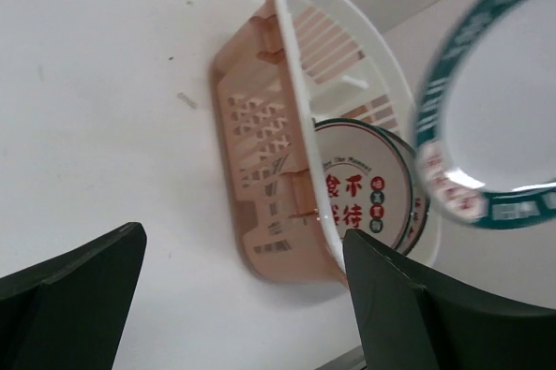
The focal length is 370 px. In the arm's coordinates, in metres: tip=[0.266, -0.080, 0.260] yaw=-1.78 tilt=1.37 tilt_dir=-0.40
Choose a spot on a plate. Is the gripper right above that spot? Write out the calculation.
Plate: pixel (511, 104)
Going straight down, the gripper lands at: (53, 293)
Gap right in the picture ≈ 0.167 m
Gap up in the picture ≈ 0.109 m
Picture right, in the arm's axes = (cos(yaw), sin(yaw)) = (cos(-1.78), sin(-1.78)) = (-0.208, -0.978)
Picture up, in the arm's axes = (-sin(yaw), cos(yaw)) = (0.978, -0.208)
Move = gap right · picture right + gap up · picture up = 0.167 · (-0.208, -0.978) + 0.109 · (0.978, -0.208) = (0.072, -0.186) m
New position = tip + move = (0.266, -0.080) + (0.072, -0.186) = (0.338, -0.266) m
Length of the move = √(0.072² + (-0.186)²) = 0.199 m
Lined up (within 0.02 m)? 0.199 ≥ 0.02, so no
